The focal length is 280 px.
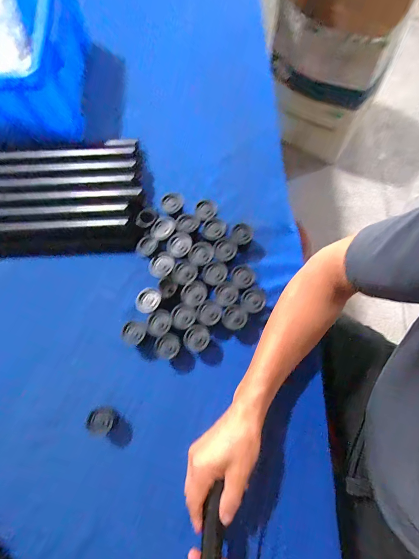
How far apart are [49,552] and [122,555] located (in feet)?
0.322

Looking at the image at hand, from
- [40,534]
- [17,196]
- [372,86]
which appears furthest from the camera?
[372,86]

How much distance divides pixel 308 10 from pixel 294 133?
605mm

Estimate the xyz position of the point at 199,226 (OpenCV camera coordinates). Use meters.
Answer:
(-0.011, -0.075, 0.448)

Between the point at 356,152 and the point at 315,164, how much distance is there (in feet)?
0.609

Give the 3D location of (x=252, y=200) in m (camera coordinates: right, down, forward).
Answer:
(0.257, -0.425, 1.642)

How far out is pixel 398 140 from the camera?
1.344 m

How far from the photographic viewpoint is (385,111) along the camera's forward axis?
1218 millimetres

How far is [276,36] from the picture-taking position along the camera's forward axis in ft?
3.006

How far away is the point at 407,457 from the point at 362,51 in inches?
43.46

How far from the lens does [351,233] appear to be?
1272 millimetres

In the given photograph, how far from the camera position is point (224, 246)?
43.2 centimetres

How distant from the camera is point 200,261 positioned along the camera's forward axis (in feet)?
1.407

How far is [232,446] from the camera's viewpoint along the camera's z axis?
0.992 feet

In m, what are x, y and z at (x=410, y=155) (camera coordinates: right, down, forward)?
(1.017, -0.605, 1.409)

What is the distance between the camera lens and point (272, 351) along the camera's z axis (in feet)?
1.141

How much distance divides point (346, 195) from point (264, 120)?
17.89 inches

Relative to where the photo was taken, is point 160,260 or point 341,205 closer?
point 160,260

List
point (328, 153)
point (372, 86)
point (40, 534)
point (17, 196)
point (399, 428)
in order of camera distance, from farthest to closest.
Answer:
point (328, 153) → point (372, 86) → point (17, 196) → point (40, 534) → point (399, 428)

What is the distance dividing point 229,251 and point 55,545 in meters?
0.478

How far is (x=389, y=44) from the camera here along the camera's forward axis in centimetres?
92.3

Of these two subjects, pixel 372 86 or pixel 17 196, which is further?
pixel 372 86

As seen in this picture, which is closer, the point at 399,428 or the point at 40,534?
the point at 399,428
